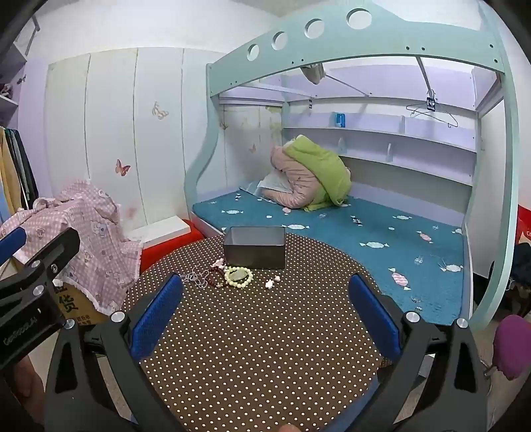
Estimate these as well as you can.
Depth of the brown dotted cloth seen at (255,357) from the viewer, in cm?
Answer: Approximately 26.2 cm.
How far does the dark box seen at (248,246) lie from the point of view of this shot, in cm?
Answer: The camera is 45.6 cm from the dark box seen at (248,246).
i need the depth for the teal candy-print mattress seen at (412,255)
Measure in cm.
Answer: Its depth is about 88.3 cm.
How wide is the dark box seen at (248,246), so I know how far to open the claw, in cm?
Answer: Around 14.0 cm, I'd say.
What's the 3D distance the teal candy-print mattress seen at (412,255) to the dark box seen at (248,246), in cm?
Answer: About 94.4 cm apart.
